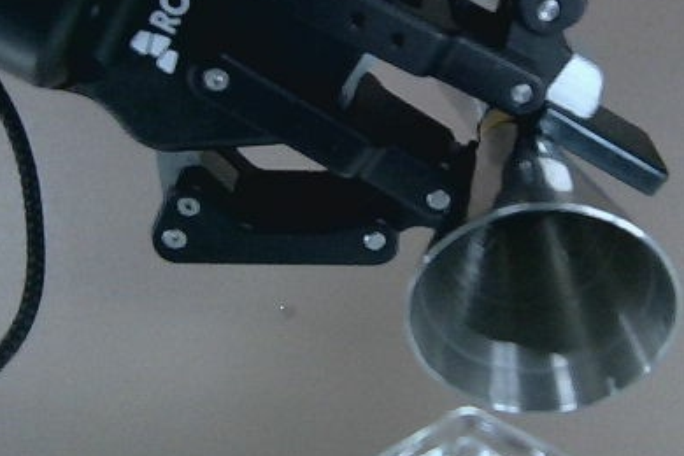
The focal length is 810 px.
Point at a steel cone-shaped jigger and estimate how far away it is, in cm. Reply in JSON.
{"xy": [544, 304], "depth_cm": 16.4}
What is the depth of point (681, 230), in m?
0.434
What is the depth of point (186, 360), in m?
0.488
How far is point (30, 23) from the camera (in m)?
0.146
